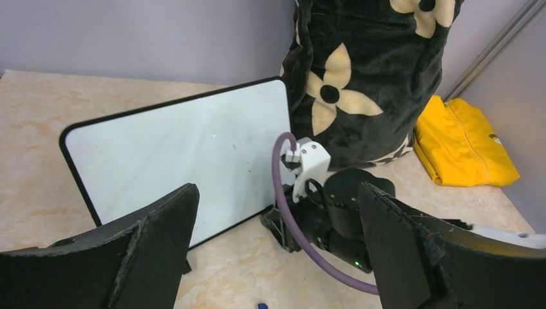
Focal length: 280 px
What distance is the whiteboard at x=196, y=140 from the camera at? A rough figure will do. Spell it out. thirty-six centimetres
Should the TCP slide left or right to align with the whiteboard? left
